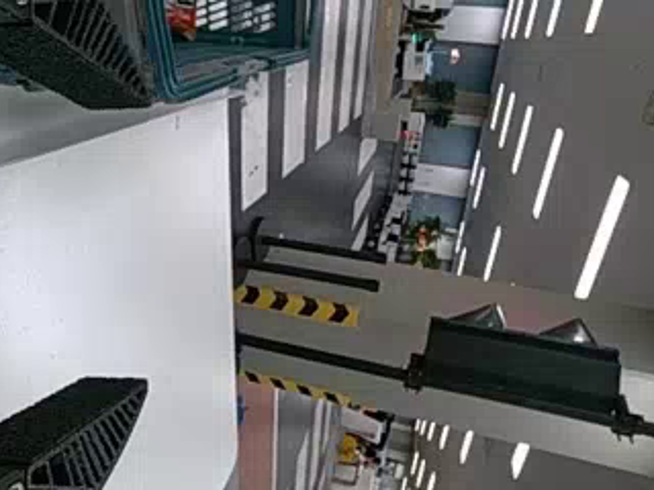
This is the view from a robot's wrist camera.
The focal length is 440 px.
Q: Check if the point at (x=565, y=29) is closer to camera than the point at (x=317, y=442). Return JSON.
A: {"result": true}
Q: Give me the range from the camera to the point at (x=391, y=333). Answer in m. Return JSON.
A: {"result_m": 2.69}
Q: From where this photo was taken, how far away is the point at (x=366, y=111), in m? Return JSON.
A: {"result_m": 6.59}
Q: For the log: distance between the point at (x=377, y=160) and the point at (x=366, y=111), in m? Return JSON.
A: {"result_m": 2.61}
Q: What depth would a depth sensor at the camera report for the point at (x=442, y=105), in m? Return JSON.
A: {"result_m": 13.79}
